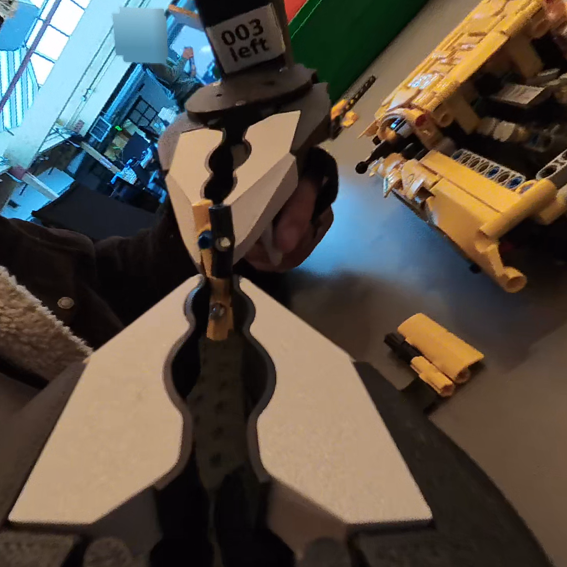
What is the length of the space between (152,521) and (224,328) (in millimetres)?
86

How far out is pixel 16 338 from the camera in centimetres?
30.1

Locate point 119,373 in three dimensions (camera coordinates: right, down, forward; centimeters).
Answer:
(-3.6, 2.0, 8.7)

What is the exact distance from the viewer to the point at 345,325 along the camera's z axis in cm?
27.4

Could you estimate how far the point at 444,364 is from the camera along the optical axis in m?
0.191

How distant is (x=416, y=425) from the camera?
0.081 meters

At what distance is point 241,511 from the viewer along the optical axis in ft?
0.642

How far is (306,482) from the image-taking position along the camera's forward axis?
2.65 inches

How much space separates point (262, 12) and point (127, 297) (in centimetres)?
30.5

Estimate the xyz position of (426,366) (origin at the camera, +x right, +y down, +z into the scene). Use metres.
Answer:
(0.062, 0.039, 0.197)

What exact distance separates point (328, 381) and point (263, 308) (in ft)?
0.104

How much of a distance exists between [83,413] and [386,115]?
0.245m

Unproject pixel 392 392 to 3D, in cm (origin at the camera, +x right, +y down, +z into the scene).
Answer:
(2.2, 2.3, 8.9)

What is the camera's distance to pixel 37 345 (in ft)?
1.015

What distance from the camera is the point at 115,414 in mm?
76

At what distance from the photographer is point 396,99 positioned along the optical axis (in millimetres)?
259
